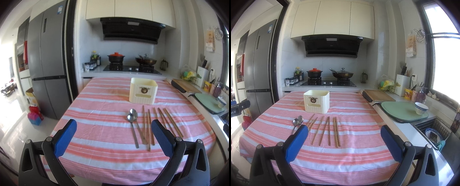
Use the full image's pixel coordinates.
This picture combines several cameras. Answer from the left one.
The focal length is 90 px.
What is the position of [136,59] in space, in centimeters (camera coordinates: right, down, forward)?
(31.2, -48.7, 112.3)

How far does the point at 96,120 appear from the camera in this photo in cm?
39.2

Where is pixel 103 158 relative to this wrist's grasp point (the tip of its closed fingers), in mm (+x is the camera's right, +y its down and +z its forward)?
(-33, 170, 100)

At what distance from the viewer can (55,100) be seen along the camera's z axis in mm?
1103

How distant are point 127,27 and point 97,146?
1.382 metres

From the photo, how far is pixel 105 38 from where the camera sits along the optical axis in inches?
45.95

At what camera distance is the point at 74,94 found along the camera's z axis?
1.019 m

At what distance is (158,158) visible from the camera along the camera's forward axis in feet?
0.702

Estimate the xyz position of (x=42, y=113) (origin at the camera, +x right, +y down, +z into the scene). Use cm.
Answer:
(-141.4, 37.6, 130.7)

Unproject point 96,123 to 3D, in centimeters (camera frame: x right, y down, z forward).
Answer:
(-7.8, 13.1, 37.5)

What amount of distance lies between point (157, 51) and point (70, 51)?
1.343 meters

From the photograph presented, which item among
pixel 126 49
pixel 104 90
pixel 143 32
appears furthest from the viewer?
pixel 126 49

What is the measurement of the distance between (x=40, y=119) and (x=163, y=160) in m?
1.832

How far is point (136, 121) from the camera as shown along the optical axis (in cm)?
39.0

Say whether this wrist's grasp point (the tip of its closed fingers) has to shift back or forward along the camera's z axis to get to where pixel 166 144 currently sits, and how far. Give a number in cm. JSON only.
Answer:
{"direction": "back", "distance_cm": 6.4}

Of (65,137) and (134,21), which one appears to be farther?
(134,21)

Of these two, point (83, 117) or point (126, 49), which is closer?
point (83, 117)

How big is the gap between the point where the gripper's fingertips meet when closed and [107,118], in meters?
0.292

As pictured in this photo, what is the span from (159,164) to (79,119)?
1.264 ft

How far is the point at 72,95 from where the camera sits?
102.8 cm

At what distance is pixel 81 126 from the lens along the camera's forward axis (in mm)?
355

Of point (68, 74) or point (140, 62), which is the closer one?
point (68, 74)

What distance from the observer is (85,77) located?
1.009 m

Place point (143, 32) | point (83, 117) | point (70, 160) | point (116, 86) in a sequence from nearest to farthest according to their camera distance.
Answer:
point (70, 160), point (83, 117), point (116, 86), point (143, 32)

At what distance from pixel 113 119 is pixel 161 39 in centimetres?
156.3

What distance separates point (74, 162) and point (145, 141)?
26.5cm

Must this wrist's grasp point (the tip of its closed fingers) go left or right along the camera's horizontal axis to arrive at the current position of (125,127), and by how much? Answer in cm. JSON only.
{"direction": "right", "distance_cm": 4.9}
